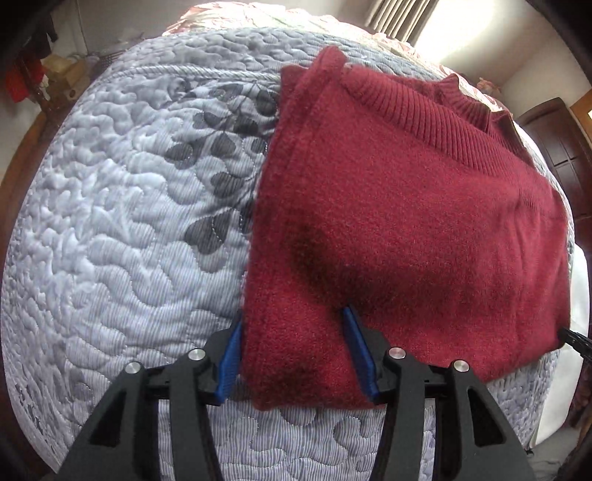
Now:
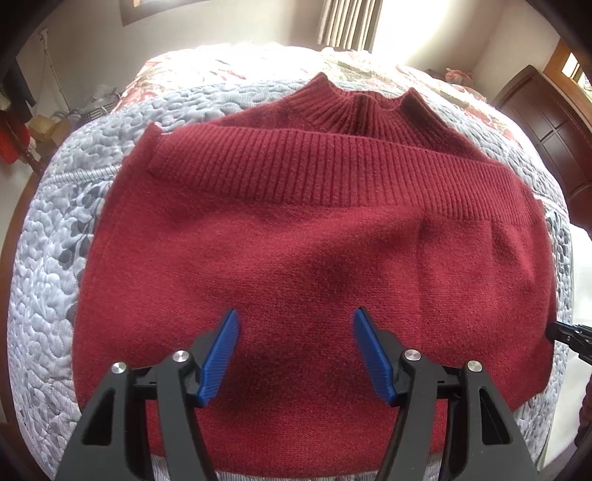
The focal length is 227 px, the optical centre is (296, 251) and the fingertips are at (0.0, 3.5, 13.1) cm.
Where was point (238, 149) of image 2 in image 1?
[421, 107]
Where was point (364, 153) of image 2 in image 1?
[488, 144]
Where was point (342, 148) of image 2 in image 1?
[478, 136]
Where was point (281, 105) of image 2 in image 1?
[435, 87]
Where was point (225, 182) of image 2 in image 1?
[420, 129]
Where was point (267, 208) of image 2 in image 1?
[450, 161]
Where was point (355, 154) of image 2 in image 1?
[486, 143]
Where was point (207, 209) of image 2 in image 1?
[409, 144]
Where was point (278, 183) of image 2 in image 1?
[452, 146]
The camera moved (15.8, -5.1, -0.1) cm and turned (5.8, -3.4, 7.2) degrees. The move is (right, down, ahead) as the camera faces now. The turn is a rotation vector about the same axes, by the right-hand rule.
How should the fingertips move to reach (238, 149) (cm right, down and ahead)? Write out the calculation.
Same point in image 1: (421, 107)
Lens distortion: too large to triangulate
Depth by eye ~ 16.8 cm
Right of the camera ~ -4.8 cm
Down from the camera ~ -8.4 cm
From the fingertips = (right, down, depth) - fingertips = (-4.8, -8.4, 16.8) - (0.0, 3.5, 13.1) = (-4.8, -11.9, 3.7) cm
Between the fingers? no
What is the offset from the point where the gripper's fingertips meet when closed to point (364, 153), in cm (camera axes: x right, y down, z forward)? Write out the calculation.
Same point in image 1: (488, 144)
Lens distortion: too large to triangulate
Depth by eye ~ 17.0 cm
Right of the camera ~ 5.6 cm
Down from the camera ~ -8.1 cm
From the fingertips = (right, down, depth) - fingertips = (5.6, -8.1, 17.0) - (0.0, 3.5, 13.1) = (5.6, -11.6, 3.9) cm
Between the fingers? no
